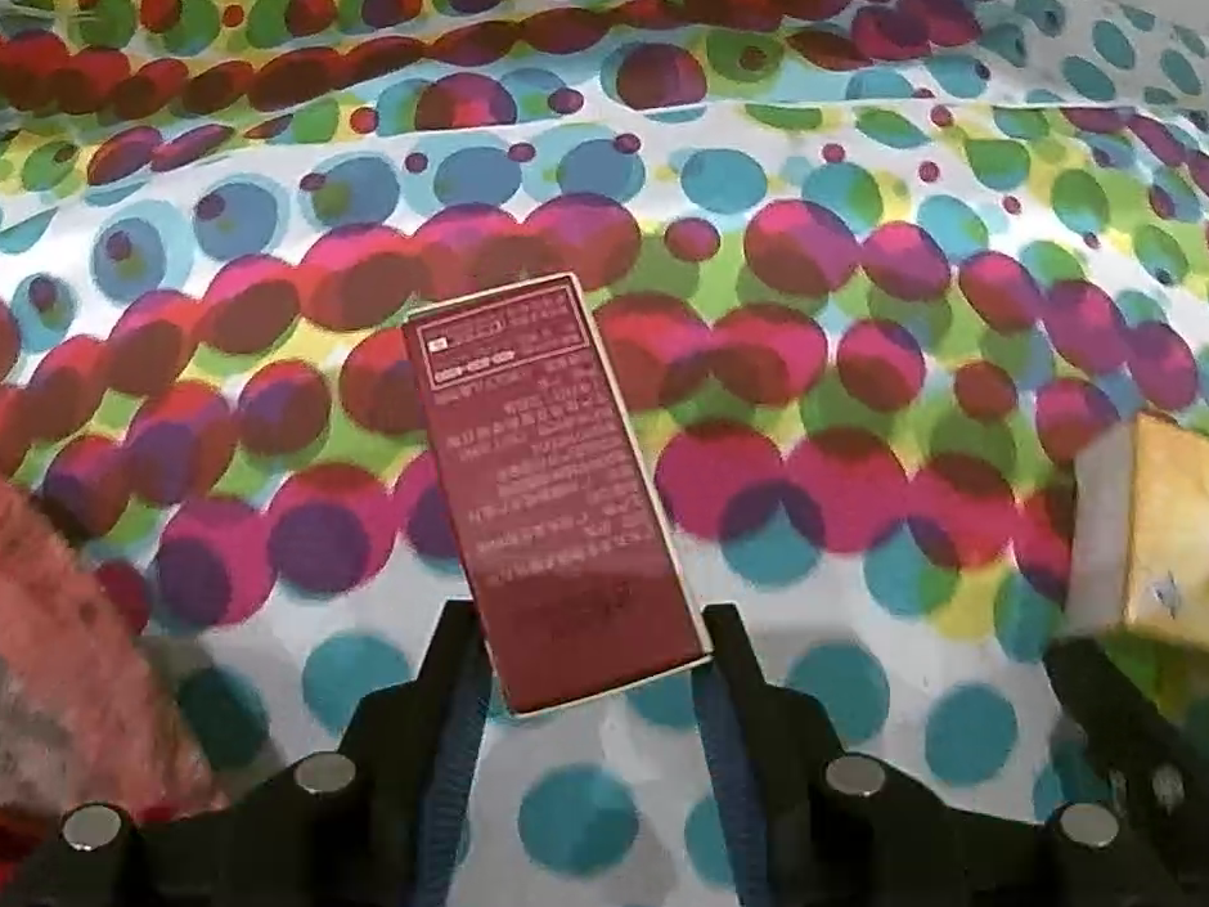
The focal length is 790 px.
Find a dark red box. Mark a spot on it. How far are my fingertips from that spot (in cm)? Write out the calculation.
Where the fingertips would meet: at (586, 617), depth ≈ 13.1 cm
Dark red box: at (540, 474), depth ≈ 11.0 cm
Ahead = object depth − fingertip depth = 11.0 − 13.1 = -2.1 cm
Right of the fingertips ≈ -0.6 cm
Down from the fingertips ≈ -2.6 cm
Straight-line distance = √(ahead² + right² + down²) = √((-2.1)² + (-0.6)² + (-2.6)²) = 3.4 cm
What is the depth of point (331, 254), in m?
0.203
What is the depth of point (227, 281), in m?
0.200
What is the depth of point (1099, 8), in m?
0.248
